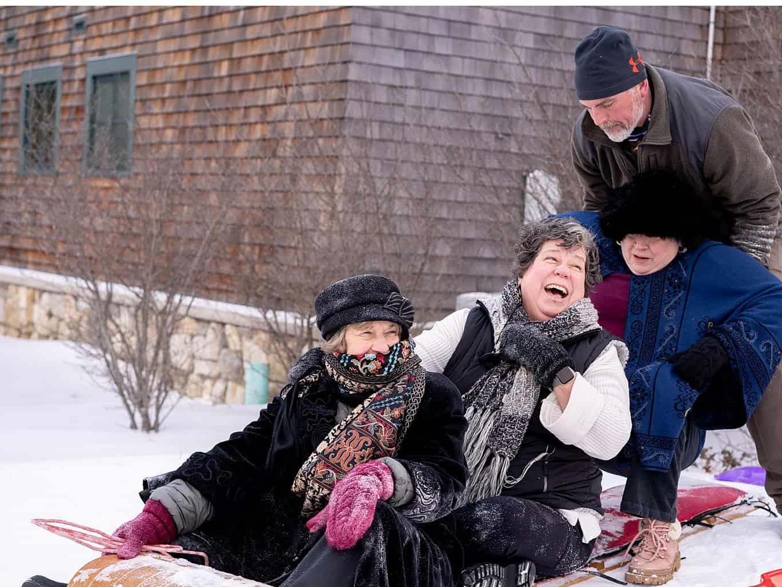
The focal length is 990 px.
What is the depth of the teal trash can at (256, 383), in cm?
814.1
